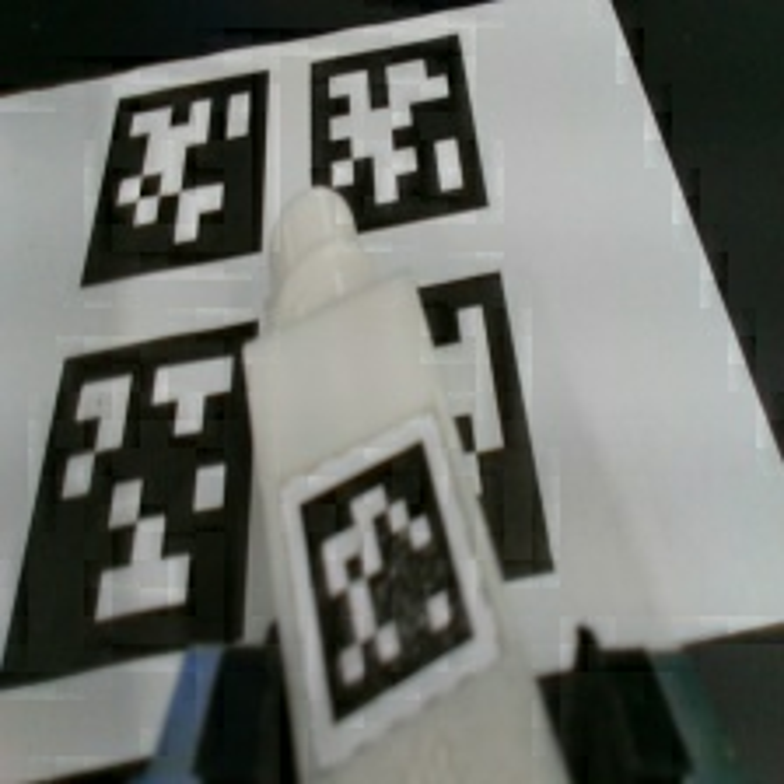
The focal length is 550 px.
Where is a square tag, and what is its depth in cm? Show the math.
Location: (183, 176)
Endpoints: (103, 180), (264, 180)
Size in pixels = 264 - 103 = 161 px
Physical size ~ 4.8 cm
Distance = focal length * physical size / size in pixels = 550 * 4.8 / 161 = 16.4 cm
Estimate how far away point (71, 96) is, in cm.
18.0
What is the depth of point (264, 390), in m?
0.096
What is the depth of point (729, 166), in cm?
14.9
